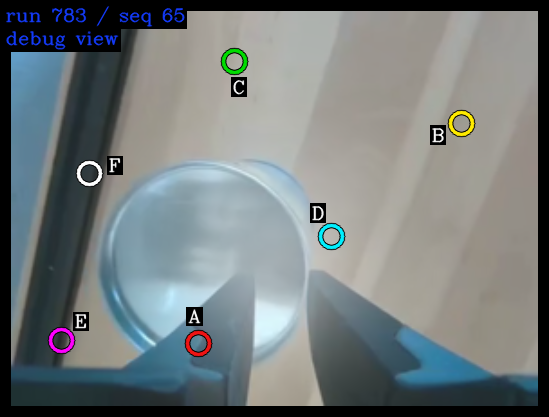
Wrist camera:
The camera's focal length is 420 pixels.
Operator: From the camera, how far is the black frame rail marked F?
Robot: The z-distance from the camera to the black frame rail marked F is 21.5 centimetres.
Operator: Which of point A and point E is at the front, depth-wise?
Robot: Checking point A against point E, the one with less depth is point A.
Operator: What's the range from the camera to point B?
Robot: As far as I can tell, point B is 20.5 centimetres from the camera.
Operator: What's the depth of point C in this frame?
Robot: Along the camera's viewing axis, point C is 20.9 centimetres out.
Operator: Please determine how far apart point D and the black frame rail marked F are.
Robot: Going straight from point D to the black frame rail marked F covers 13.2 centimetres.
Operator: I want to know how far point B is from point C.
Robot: A straight line from point B to point C would be 11.4 centimetres long.
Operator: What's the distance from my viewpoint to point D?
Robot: Looking through the camera, point D is about 21.7 centimetres away.
